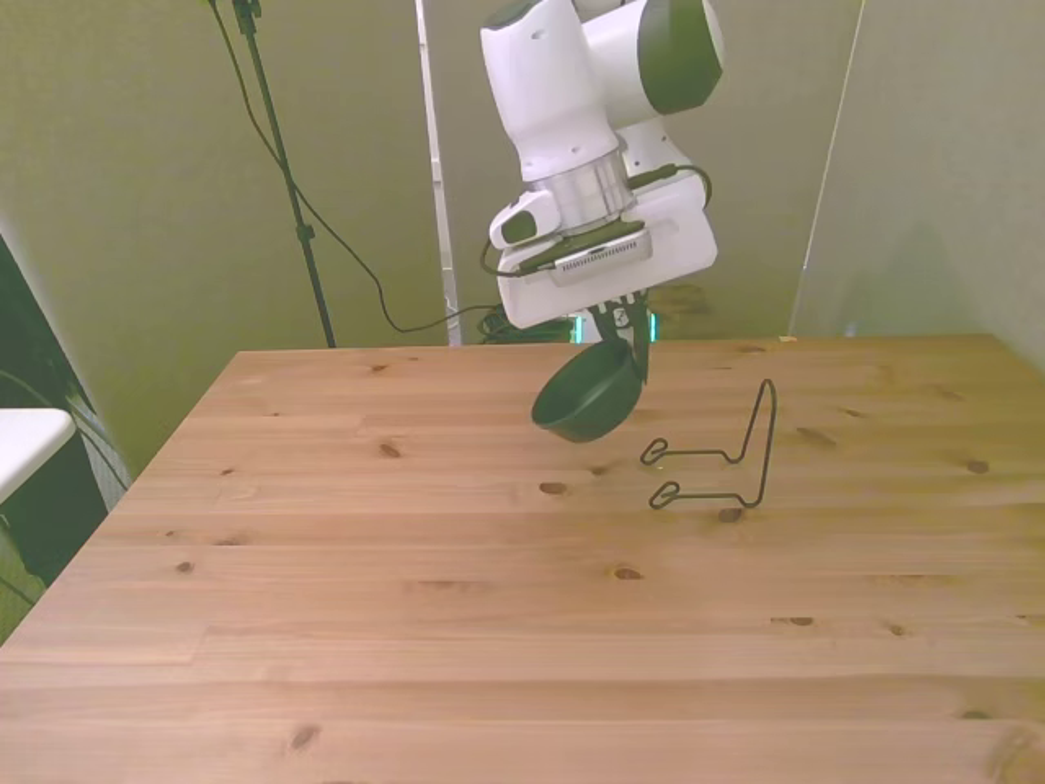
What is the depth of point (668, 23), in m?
0.511
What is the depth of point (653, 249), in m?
0.569
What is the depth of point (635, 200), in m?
0.556
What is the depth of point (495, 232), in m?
0.556
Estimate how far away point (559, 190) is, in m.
0.527
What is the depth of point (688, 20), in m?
0.512
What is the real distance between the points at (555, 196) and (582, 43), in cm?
11.5
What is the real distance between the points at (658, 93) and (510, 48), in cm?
13.7
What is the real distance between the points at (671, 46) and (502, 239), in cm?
20.3
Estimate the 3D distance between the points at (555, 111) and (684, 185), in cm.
13.3
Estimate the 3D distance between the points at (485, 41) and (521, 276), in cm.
19.0
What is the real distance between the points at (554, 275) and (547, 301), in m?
0.025
